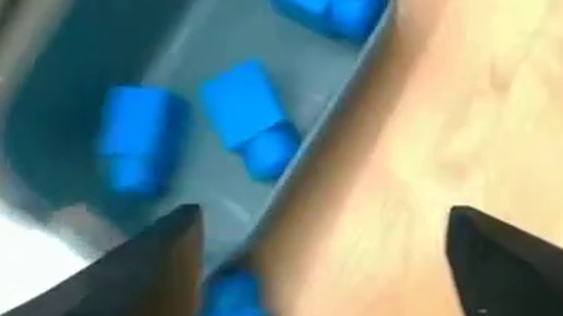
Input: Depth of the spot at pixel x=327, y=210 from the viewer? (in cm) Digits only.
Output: 28.8
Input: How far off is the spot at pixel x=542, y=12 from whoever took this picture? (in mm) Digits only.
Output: 276
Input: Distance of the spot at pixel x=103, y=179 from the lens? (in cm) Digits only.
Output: 30.8
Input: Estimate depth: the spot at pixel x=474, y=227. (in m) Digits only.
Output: 0.094
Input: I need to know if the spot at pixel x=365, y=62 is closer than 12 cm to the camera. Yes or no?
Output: No
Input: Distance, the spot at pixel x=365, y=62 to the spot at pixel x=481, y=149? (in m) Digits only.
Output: 0.076
